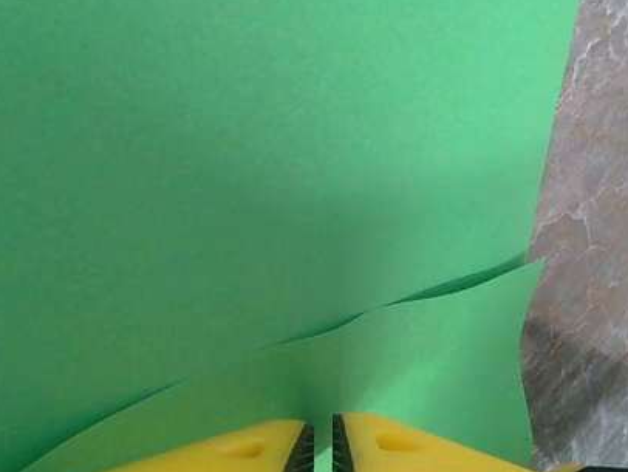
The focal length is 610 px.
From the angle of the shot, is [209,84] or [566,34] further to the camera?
[566,34]

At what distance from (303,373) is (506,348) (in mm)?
49

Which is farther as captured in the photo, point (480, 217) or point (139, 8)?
point (480, 217)

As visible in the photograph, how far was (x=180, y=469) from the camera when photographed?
0.072m

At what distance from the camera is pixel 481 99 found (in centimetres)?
8.8

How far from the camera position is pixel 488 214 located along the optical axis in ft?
0.327

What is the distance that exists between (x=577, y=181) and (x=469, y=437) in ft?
0.178

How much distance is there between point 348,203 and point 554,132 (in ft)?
0.150

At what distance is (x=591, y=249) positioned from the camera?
0.130m

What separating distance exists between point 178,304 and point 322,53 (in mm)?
33

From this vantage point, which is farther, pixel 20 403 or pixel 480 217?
pixel 480 217

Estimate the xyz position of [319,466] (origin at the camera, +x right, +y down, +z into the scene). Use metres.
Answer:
(0.001, 0.037, 0.099)

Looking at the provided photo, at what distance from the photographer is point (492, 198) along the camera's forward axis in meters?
0.099

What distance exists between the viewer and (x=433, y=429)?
0.113 meters

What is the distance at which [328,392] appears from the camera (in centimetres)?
9.2

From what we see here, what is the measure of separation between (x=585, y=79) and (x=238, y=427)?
0.262ft

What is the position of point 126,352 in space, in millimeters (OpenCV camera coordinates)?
(-21, 13, 68)

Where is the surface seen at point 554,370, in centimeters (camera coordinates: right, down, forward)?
(5.6, 3.1, 14.2)

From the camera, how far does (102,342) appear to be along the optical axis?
0.217 feet

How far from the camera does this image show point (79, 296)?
0.062m
